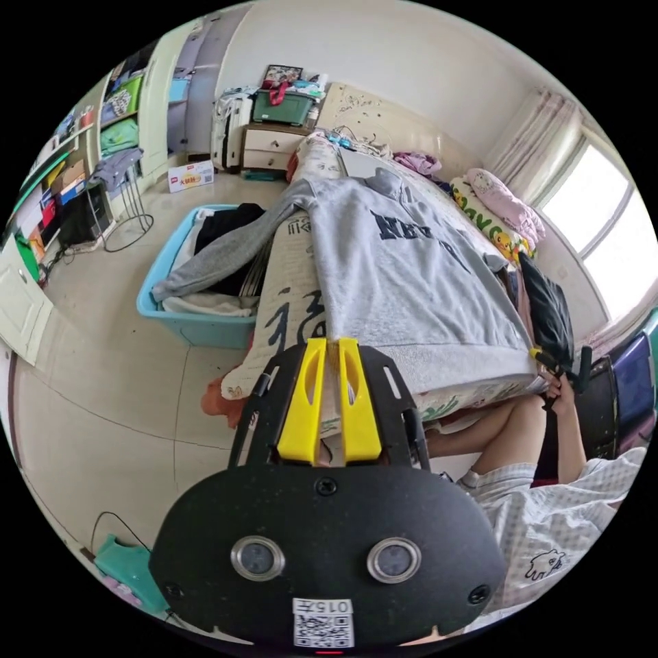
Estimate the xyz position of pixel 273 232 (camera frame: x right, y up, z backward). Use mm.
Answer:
(-137, 234, -392)

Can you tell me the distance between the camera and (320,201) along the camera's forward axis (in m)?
0.388

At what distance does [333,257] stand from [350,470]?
0.277 m

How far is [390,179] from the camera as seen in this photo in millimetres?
506

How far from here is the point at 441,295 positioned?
326 millimetres

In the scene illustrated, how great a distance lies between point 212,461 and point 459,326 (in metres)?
0.772

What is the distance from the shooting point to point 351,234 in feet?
1.065

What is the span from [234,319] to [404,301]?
38.4cm

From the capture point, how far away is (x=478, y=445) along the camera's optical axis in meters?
0.520

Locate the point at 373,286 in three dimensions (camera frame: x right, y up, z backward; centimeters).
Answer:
(5.8, 6.9, -26.9)

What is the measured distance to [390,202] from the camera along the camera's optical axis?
0.527 m

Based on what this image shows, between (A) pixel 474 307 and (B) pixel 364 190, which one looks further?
(B) pixel 364 190

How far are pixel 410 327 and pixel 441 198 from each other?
150.4cm

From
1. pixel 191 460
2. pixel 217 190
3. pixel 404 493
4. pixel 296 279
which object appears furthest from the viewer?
pixel 217 190

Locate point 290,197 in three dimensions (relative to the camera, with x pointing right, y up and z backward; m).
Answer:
(-0.112, 0.353, -0.414)

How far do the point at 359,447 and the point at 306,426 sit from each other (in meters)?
0.022

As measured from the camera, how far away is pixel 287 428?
6.8 cm

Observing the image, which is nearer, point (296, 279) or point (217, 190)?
point (296, 279)

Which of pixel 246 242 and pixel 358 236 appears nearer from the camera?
pixel 358 236

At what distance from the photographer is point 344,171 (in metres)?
0.638

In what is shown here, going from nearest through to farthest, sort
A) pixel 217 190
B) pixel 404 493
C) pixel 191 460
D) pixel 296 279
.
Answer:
pixel 404 493, pixel 296 279, pixel 191 460, pixel 217 190

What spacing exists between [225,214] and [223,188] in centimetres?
111.3

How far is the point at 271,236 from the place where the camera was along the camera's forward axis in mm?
399
